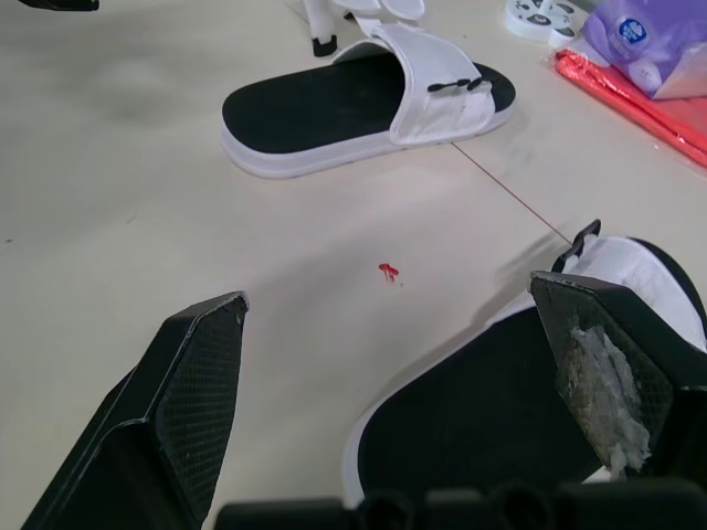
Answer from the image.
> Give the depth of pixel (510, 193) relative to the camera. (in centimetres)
32.9 cm
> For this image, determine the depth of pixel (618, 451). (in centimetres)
6.9 cm
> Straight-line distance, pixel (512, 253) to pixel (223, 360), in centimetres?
24.8 cm
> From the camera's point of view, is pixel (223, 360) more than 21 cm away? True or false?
false
